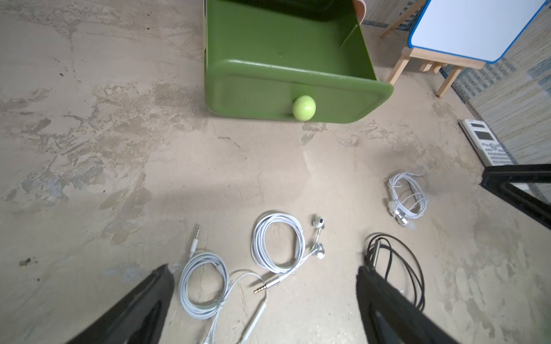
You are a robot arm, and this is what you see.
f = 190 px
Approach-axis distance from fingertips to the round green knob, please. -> Roughly 133 mm.
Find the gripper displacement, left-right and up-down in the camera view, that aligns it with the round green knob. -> Right 36 mm, up 54 mm.
